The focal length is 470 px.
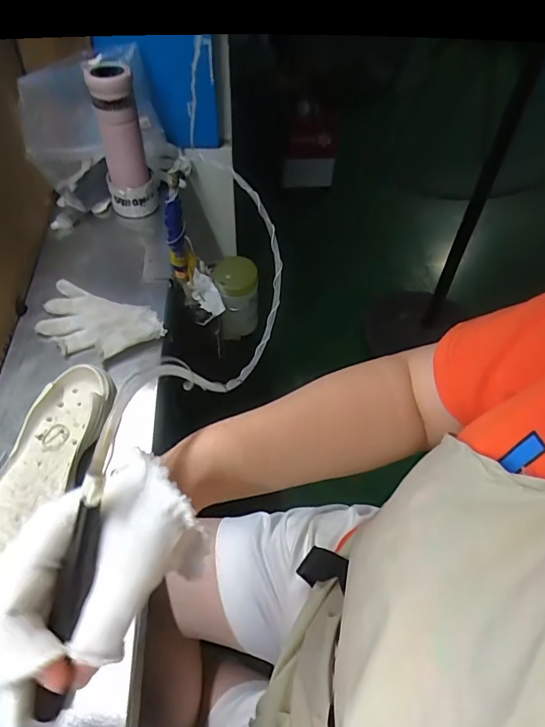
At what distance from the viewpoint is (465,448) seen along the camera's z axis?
241mm

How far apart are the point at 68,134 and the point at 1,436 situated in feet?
1.98

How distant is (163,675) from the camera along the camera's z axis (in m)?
0.53

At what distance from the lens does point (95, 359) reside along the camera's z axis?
632 mm

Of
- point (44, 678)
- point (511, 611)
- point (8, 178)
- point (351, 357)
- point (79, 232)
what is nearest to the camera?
point (511, 611)

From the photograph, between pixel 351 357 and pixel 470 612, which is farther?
pixel 351 357

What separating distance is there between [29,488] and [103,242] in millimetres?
507

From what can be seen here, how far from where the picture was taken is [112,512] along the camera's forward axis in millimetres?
233

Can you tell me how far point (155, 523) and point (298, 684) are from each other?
0.749 feet

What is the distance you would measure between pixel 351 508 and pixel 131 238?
64.7 cm

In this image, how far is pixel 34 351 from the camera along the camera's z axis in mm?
656

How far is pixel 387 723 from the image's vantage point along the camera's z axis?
0.21 metres

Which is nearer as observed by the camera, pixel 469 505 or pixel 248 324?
pixel 469 505

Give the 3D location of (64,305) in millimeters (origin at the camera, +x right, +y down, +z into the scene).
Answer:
(-306, -85, 689)

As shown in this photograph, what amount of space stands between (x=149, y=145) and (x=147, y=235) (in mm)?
178

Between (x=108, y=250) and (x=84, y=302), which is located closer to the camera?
(x=84, y=302)

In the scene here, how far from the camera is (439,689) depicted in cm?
19.2

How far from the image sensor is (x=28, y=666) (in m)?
0.20

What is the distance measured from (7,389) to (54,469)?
15.8 cm

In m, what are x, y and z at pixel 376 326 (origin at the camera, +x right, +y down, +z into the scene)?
(0.392, -0.137, 1.755)

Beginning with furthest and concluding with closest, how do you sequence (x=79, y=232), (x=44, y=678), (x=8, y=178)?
(x=79, y=232), (x=8, y=178), (x=44, y=678)

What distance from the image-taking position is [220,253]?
1306 mm

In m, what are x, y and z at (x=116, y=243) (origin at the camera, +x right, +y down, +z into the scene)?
(-0.294, -0.226, 0.882)
